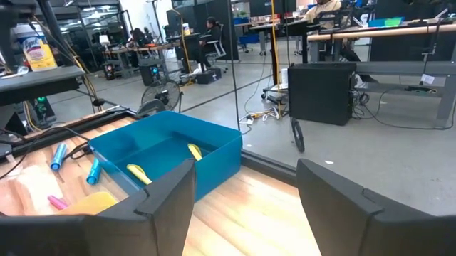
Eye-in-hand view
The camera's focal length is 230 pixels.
Q: by how far is the pink marker @ <55, 202> above or below the gripper axis in the wrist cam image
Answer in a sentence.
A: In the wrist camera image, the vertical offset of the pink marker @ <55, 202> from the gripper's pointing line is 195 mm down.
Q: How much further along its pointing direction must the tool tip go to reach the level of the pink marker @ <55, 202>? Answer in a sentence.
A: Moving straight along its axis, the tool tip reaches the level of the pink marker @ <55, 202> after 224 mm.
Q: Hey, is the yellow marker @ <133, 168> within 300 mm of your fingertips right now? Answer yes or no.
A: No.
